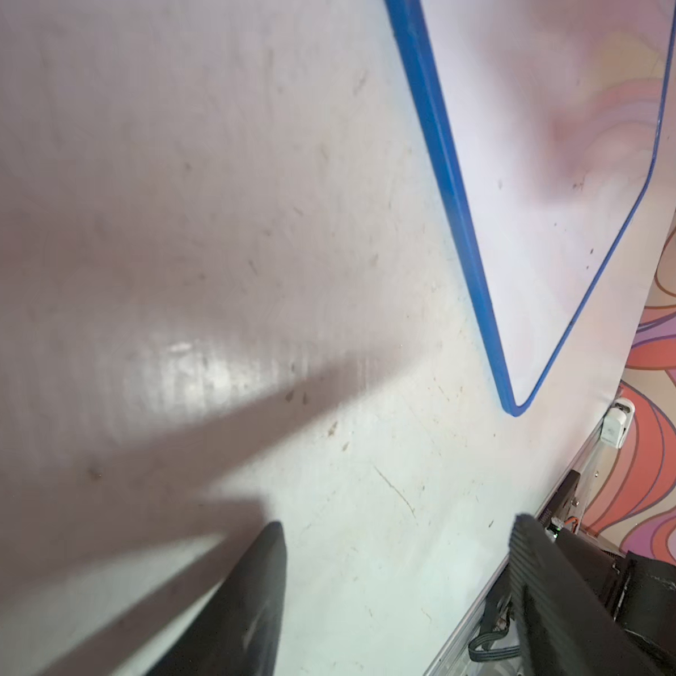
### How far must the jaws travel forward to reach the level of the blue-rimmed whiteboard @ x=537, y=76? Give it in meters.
0.081 m.

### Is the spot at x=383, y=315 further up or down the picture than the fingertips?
Up.

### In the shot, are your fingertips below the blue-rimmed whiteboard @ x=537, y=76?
Yes.

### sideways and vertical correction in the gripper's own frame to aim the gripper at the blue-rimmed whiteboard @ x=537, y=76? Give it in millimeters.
Right: 49 mm, up: 101 mm.

